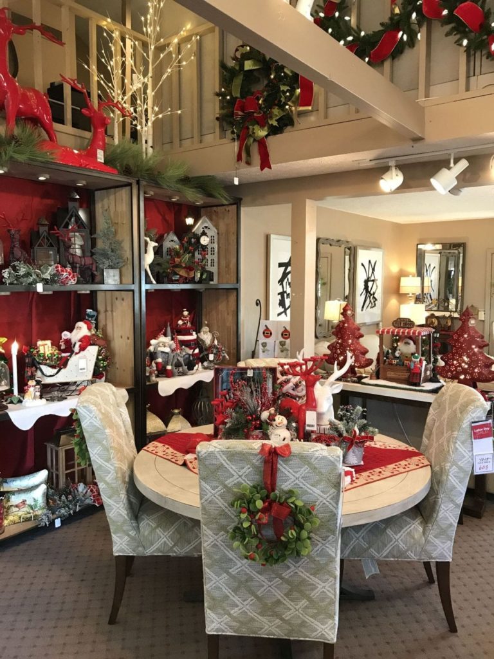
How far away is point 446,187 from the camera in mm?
2777

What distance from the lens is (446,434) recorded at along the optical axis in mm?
2068

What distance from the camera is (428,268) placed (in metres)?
7.50

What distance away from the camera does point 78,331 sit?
3.03m

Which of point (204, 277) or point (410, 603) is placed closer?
point (410, 603)

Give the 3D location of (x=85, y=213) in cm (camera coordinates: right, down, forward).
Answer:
(-101, -73, 327)

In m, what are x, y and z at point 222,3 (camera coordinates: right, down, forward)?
(-0.06, -0.83, 1.32)

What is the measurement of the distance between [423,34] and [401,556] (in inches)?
94.4

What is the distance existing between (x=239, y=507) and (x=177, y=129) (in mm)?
2940

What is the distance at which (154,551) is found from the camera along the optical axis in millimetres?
2016

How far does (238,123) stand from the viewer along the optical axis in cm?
319

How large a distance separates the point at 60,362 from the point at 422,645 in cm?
224

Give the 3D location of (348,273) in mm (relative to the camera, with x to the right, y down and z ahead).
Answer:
(1211, -669, 6191)

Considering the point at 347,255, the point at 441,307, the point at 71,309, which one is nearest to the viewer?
the point at 71,309

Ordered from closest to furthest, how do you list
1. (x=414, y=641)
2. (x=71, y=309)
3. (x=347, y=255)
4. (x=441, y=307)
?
1. (x=414, y=641)
2. (x=71, y=309)
3. (x=347, y=255)
4. (x=441, y=307)

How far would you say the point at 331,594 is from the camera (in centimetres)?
152

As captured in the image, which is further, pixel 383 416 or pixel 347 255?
pixel 347 255

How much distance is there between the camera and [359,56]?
8.95 ft

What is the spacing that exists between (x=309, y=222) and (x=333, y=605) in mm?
2593

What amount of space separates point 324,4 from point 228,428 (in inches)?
90.2

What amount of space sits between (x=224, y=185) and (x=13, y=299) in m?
1.72

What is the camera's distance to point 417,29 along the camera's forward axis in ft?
8.49

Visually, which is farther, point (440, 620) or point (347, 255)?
point (347, 255)
